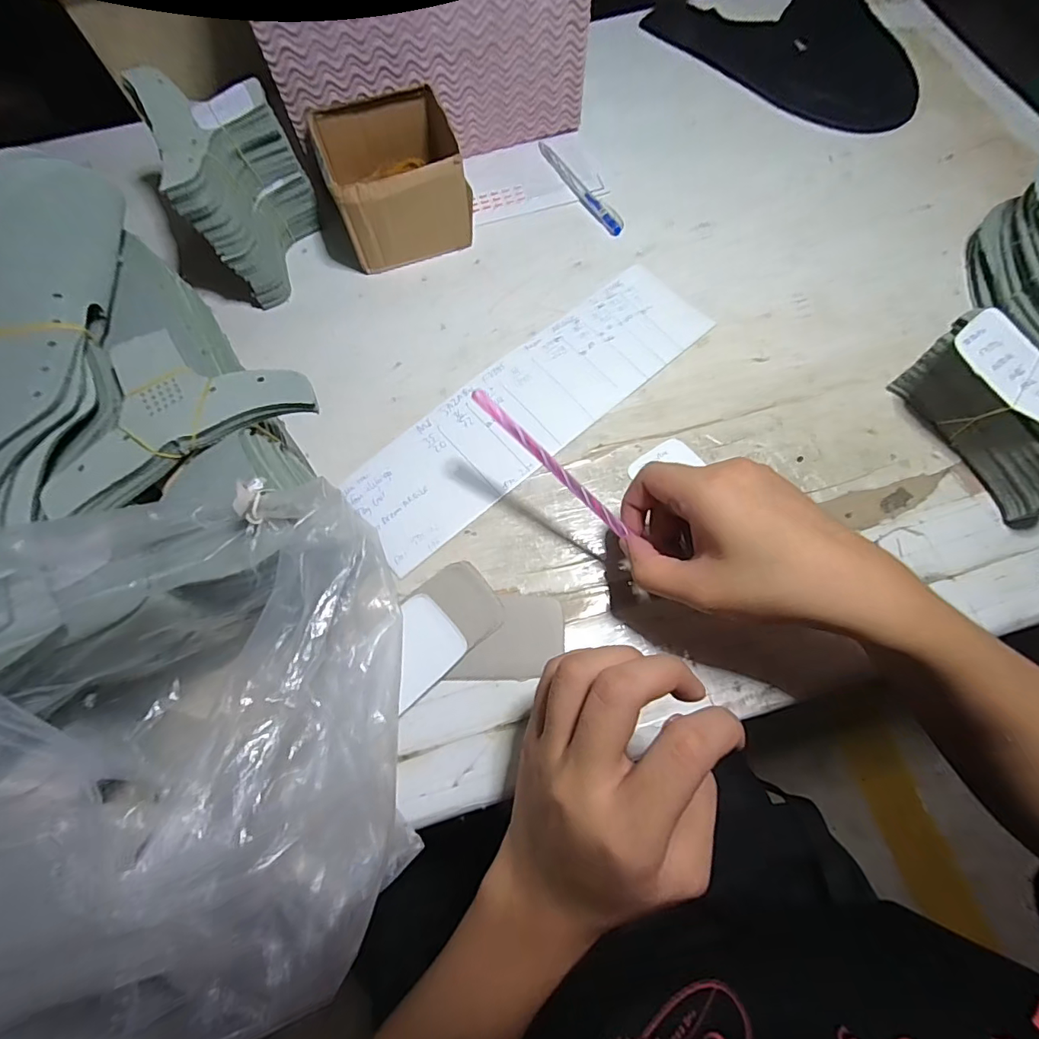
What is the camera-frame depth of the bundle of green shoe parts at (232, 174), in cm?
40.7
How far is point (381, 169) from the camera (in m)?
0.39
